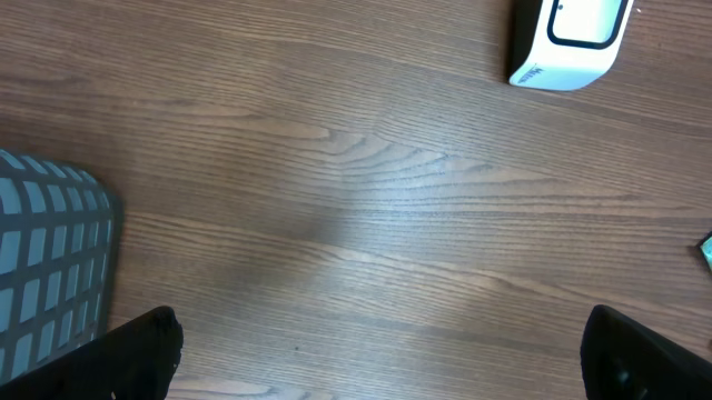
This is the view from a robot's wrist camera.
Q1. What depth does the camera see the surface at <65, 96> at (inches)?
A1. 14

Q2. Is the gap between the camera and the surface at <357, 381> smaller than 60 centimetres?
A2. yes

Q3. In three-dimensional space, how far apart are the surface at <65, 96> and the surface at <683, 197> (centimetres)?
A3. 70

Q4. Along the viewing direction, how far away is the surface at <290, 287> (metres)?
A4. 0.39

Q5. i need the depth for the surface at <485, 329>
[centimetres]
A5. 41

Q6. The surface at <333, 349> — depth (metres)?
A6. 0.39

